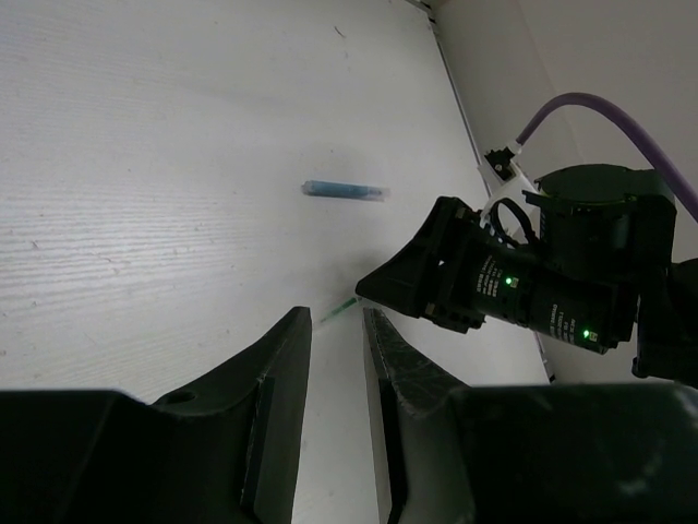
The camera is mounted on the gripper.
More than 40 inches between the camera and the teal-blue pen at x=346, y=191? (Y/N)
N
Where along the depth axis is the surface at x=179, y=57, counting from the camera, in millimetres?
The camera is 347 millimetres from the surface at x=179, y=57.
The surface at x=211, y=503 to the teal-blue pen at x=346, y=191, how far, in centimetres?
They're about 39.8 centimetres apart.
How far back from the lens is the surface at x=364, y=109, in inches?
Close to 20.2 inches.
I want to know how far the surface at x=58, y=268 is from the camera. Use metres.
Around 0.249 metres.
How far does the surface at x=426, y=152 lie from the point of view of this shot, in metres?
It's about 0.590 metres away.
